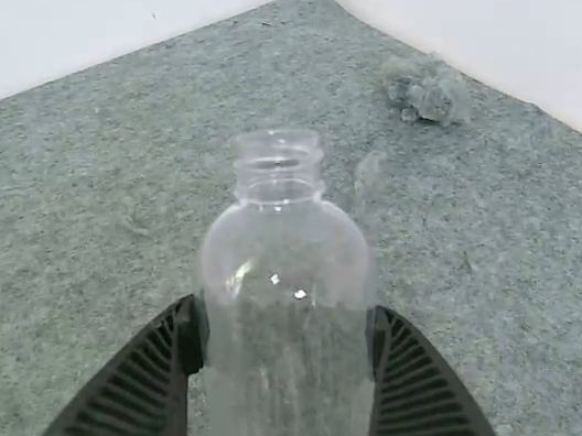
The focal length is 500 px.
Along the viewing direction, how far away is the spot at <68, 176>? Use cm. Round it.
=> The spot at <68, 176> sits about 35 centimetres away.
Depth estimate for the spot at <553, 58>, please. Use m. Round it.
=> 0.36 metres.
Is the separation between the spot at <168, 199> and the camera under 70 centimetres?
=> yep
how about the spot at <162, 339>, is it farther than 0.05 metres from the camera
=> yep
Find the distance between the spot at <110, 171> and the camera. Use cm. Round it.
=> Around 35 centimetres.
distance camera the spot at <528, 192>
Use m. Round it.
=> Roughly 0.32 metres from the viewpoint.
